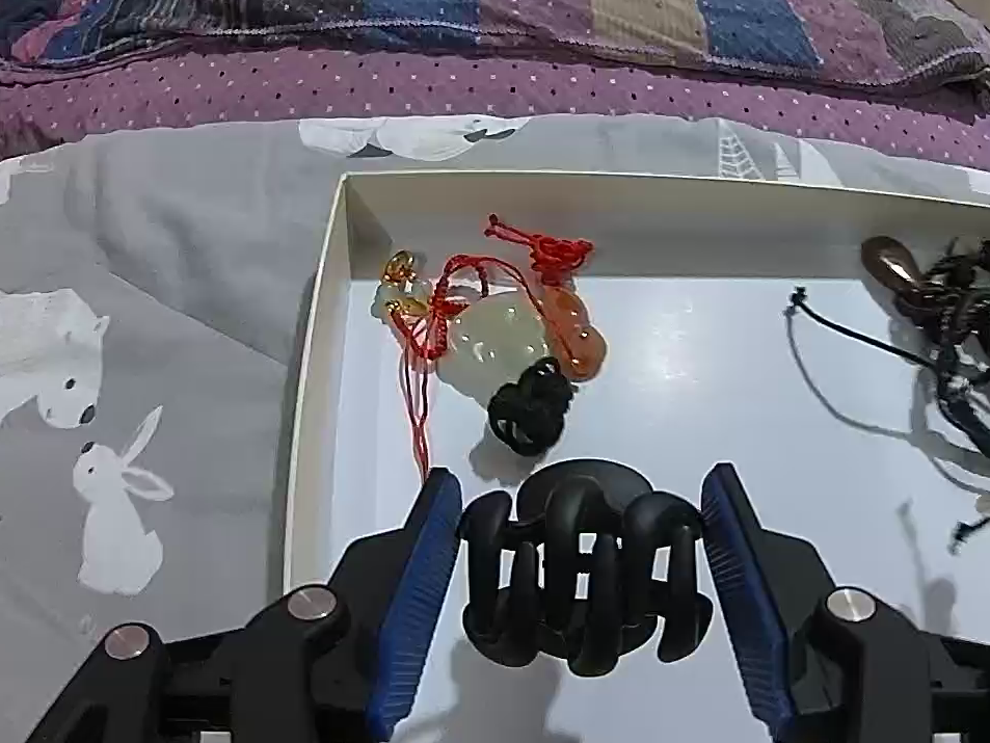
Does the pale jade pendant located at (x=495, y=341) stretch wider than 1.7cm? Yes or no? Yes
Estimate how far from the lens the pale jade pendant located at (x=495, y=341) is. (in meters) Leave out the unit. 0.208
